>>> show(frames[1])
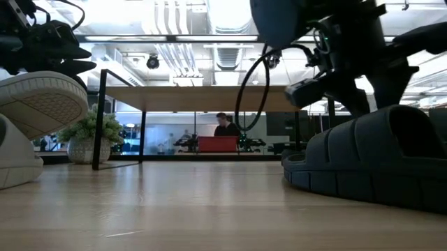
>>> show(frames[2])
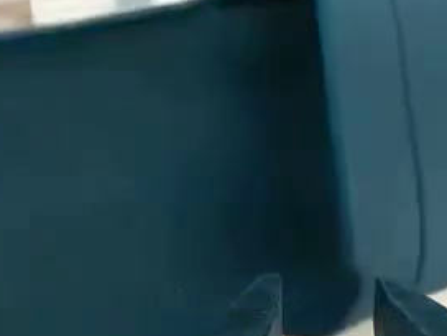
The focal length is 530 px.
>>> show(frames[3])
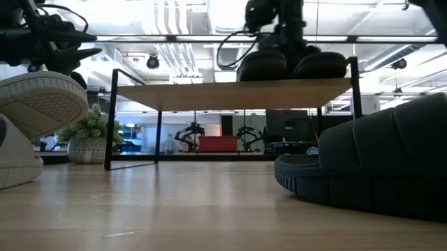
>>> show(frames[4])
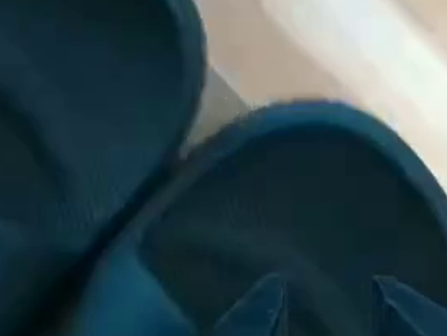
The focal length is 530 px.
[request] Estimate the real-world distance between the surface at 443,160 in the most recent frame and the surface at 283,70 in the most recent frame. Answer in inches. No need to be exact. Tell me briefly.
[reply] approx 4 inches
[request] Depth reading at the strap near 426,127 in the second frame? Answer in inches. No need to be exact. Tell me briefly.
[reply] The depth is 5 inches.
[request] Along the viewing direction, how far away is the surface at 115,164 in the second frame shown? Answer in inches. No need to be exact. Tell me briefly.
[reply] I'd estimate 6 inches.
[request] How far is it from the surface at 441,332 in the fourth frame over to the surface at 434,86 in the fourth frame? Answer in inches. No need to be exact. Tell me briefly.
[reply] Approximately 9 inches.
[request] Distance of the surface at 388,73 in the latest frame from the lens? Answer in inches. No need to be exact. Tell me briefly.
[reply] I'd say 11 inches.
